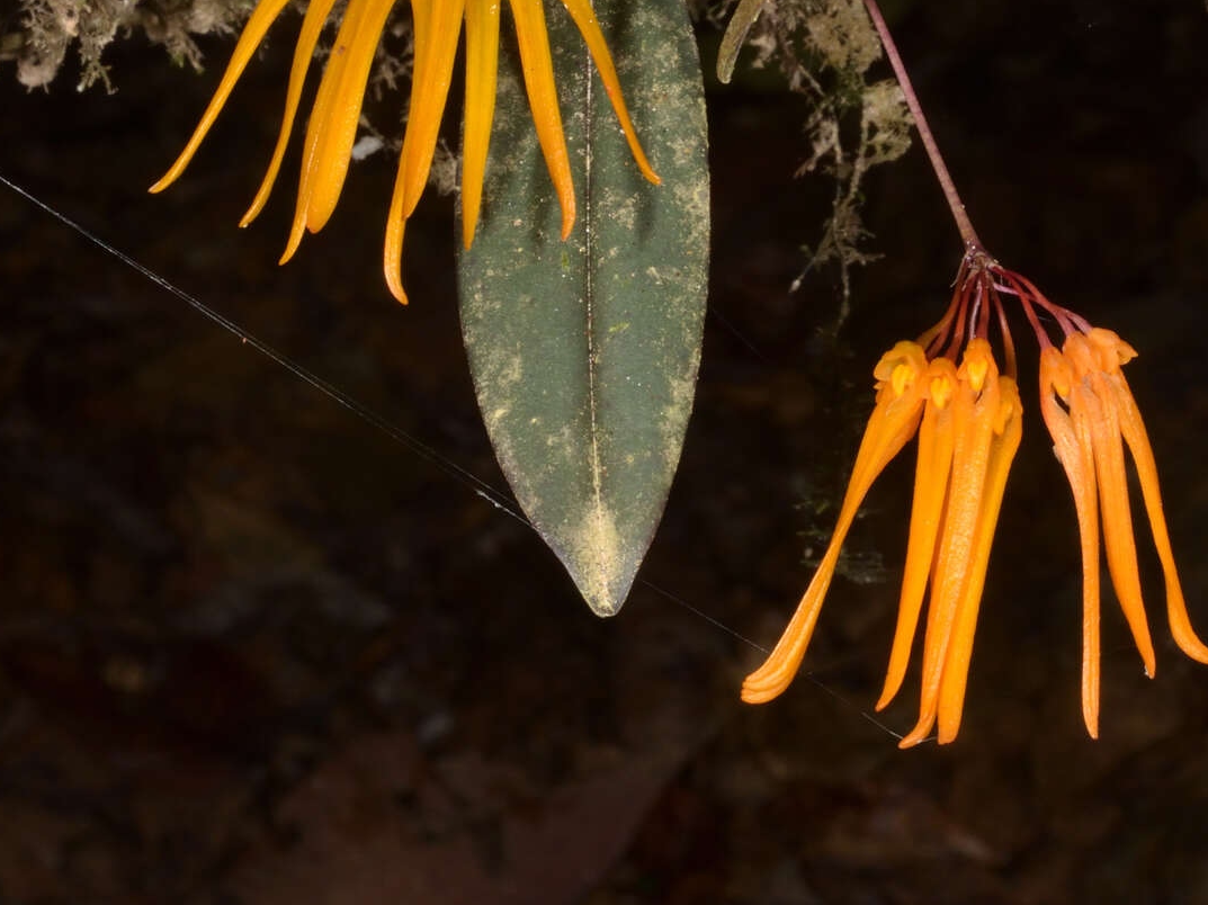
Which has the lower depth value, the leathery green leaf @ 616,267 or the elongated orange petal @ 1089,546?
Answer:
the elongated orange petal
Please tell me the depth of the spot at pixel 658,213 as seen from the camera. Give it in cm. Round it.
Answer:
15 cm
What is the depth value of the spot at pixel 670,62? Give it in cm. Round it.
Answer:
15 cm
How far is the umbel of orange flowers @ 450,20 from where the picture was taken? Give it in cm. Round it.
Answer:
12 cm
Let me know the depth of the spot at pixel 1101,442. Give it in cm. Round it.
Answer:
13 cm
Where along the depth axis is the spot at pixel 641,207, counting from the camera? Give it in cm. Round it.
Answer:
15 cm
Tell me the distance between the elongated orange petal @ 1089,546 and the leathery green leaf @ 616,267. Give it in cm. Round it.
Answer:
4 cm
